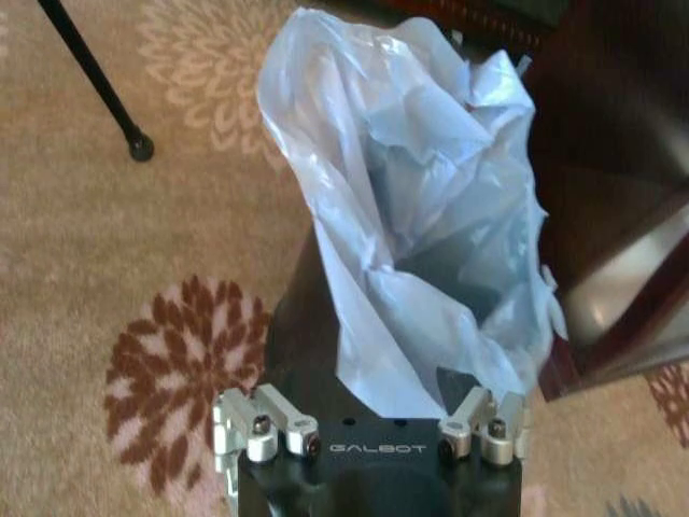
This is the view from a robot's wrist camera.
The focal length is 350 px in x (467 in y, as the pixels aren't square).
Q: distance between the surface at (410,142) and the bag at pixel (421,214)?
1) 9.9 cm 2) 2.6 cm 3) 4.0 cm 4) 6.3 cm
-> 4
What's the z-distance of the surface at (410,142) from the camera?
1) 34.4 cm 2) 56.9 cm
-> 1
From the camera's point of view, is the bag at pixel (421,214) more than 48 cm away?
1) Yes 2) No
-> 2
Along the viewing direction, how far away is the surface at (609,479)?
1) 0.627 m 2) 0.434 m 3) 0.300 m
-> 1
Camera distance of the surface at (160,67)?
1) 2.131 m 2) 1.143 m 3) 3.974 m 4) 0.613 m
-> 4
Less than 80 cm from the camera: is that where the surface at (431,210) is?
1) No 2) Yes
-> 2
